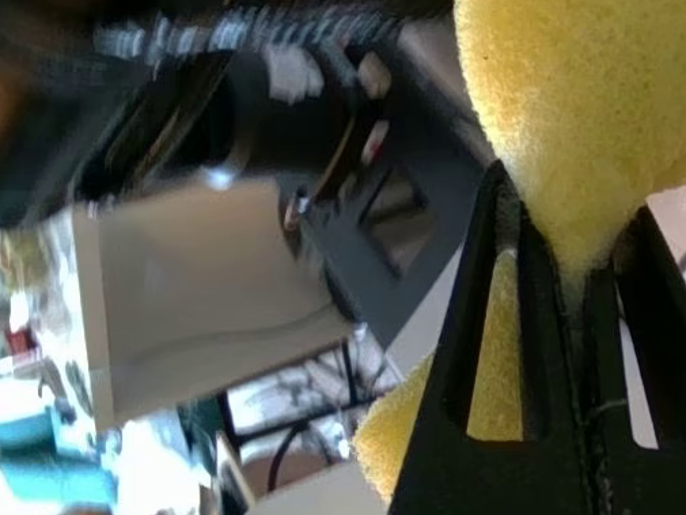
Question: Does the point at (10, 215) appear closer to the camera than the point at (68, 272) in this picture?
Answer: yes

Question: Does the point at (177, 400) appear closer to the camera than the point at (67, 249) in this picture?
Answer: no

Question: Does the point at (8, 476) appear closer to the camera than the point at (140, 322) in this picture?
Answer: no

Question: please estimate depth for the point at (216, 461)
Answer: 2.10 m

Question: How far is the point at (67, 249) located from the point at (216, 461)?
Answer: 0.77 m

